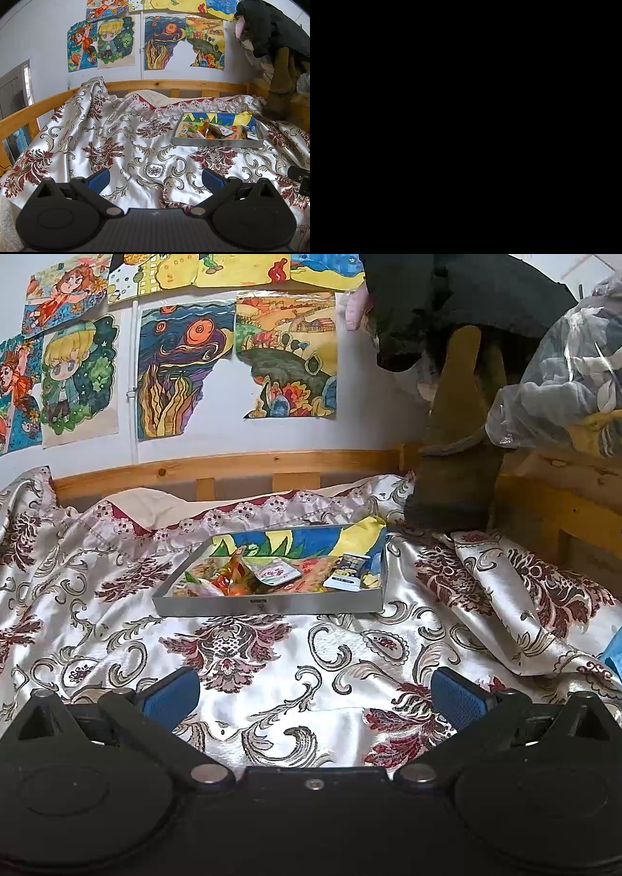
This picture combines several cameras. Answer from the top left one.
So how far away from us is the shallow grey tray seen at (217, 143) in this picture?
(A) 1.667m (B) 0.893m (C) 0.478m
C
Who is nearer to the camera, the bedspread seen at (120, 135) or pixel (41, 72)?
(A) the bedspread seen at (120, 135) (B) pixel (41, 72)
A
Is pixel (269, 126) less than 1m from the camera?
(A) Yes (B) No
A
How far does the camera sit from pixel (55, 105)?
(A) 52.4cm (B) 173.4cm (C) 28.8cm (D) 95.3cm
A
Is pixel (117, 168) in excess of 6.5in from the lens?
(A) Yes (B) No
A
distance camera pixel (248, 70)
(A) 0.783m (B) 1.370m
A
